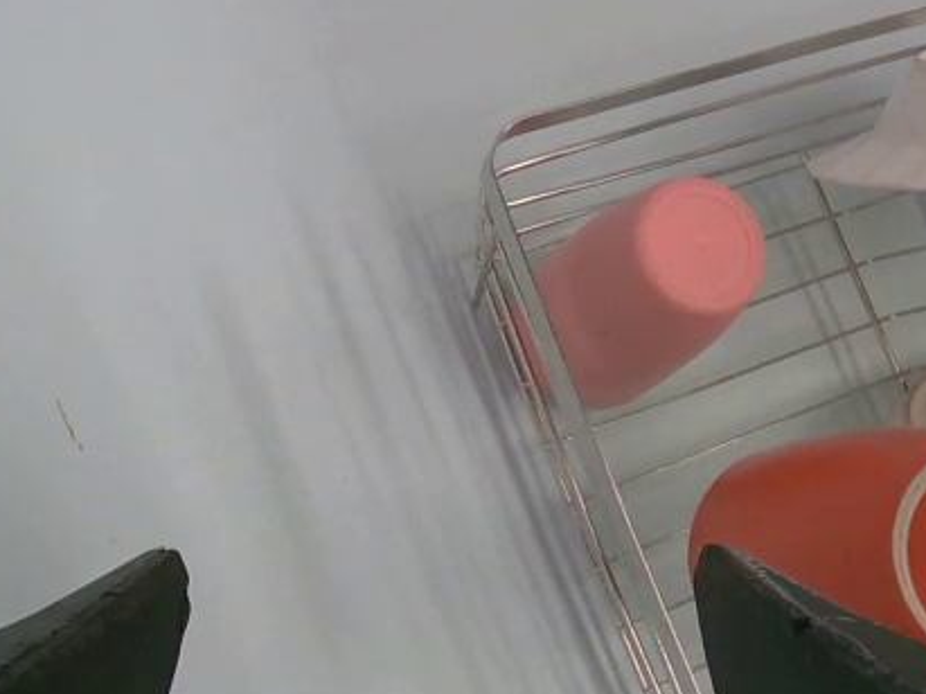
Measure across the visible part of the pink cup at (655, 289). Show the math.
Actual size ≈ 6.2 cm
Opposite edges: (602, 215), (699, 350)
Size in pixels = √((699 - 602)² + (350 - 215)²) = 166 px
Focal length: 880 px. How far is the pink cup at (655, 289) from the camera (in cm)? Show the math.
Depth = focal length × actual size / size in pixels = 880 × 6.2 / 166 = 32.9 cm
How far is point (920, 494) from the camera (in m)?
0.23
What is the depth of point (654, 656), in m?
0.42
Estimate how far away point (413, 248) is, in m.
0.42
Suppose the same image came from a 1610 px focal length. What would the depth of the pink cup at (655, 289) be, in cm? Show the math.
Depth = focal length × actual size / size in pixels = 1610 × 6.2 / 166 = 60.1 cm
